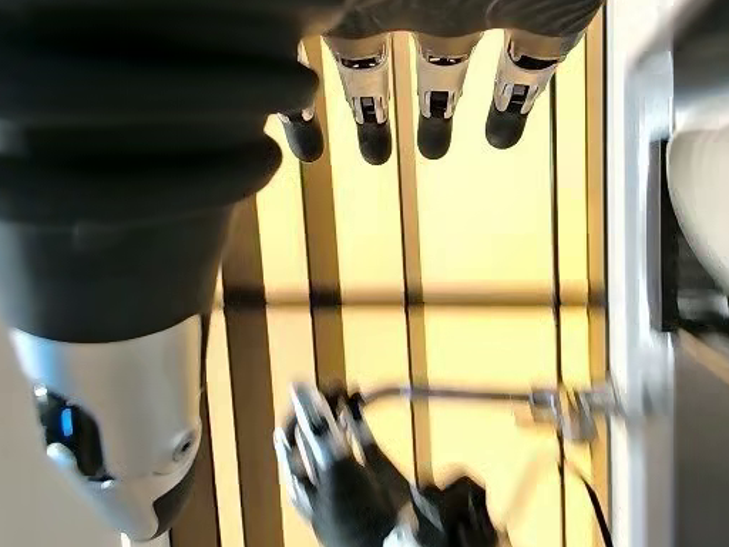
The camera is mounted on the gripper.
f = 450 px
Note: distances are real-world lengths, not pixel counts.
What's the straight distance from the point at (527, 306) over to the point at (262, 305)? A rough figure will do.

The distance is about 57 cm.

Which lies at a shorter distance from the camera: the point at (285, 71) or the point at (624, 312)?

The point at (285, 71), I think.

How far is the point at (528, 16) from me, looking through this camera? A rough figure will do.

The point at (528, 16) sits about 8 cm away.

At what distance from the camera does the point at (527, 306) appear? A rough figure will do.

Looks like 88 cm.

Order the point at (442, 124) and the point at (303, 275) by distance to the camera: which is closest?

The point at (442, 124), I think.

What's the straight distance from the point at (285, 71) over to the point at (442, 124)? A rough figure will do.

I get 12 cm.

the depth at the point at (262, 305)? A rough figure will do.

103 cm, roughly.

